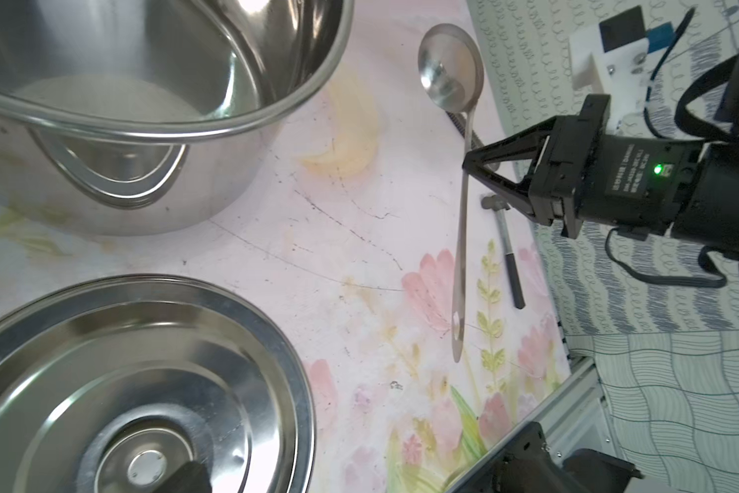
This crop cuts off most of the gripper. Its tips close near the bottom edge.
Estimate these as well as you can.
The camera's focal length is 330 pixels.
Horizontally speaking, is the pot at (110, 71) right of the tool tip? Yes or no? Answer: No.
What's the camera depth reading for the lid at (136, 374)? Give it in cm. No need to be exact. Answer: I'd say 25 cm.
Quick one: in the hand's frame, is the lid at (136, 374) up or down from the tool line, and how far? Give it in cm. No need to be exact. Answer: You'd move 8 cm down.
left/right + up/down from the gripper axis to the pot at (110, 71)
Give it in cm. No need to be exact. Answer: It's 21 cm left and 11 cm up in the gripper's frame.
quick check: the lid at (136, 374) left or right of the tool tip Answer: Left.
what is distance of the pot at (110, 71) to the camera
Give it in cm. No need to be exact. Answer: Somewhere near 28 cm.
